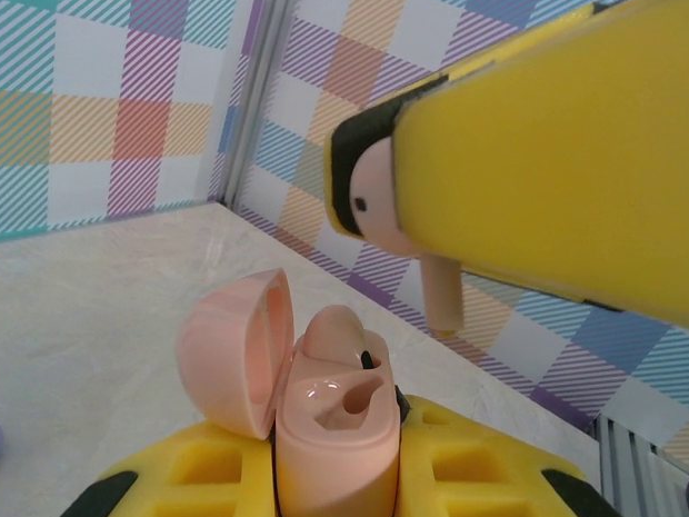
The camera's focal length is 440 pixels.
The marble tabletop seen at (87, 314) and the pale pink charging case seen at (336, 437): which one is nearer to the camera?
A: the pale pink charging case B: the marble tabletop
A
The surface at (41, 204) and the surface at (41, 289): which one is nearer to the camera?
A: the surface at (41, 289) B: the surface at (41, 204)
A
The surface at (669, 358) and the surface at (58, 377): which one is nearer to the camera?
A: the surface at (58, 377) B: the surface at (669, 358)
A
The surface at (427, 56) and the surface at (215, 479): which one is nearer to the camera?
A: the surface at (427, 56) B: the surface at (215, 479)
B
Work out how far the surface at (419, 62) is from the camera's viewpoint.
A: 139.8cm B: 65.3cm
B
